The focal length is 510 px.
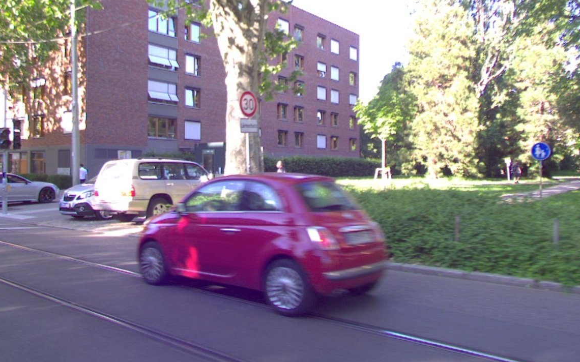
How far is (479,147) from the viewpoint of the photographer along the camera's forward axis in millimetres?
45934

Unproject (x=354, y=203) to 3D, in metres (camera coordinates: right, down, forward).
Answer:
(0.65, 0.21, 5.13)

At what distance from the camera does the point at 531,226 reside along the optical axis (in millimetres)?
8348

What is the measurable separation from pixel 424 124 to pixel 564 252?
34.1 m

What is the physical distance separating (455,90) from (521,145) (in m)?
12.1

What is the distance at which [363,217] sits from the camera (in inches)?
196

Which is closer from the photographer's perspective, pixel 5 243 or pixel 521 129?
pixel 5 243

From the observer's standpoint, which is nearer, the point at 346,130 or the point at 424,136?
the point at 424,136

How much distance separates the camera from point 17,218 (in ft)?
54.9

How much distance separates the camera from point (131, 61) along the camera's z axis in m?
41.2

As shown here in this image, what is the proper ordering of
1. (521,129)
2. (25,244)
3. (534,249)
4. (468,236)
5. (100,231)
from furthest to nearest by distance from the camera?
(521,129) → (100,231) → (25,244) → (468,236) → (534,249)

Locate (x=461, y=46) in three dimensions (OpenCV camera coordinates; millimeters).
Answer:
(13453, -10296, 39827)

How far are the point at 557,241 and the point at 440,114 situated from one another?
113 feet

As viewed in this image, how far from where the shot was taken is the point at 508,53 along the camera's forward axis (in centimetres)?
5809

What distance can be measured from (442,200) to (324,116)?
2213 inches

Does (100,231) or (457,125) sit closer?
(100,231)

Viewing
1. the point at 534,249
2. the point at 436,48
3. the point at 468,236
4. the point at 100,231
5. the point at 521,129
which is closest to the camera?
the point at 534,249

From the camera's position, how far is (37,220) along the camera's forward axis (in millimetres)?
16092

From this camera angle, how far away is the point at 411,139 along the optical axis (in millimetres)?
41154

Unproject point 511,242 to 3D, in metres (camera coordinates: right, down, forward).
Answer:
(3.42, 0.92, 8.03)

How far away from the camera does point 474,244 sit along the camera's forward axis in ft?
27.0

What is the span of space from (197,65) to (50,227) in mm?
35349

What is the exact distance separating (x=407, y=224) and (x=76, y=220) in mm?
12809
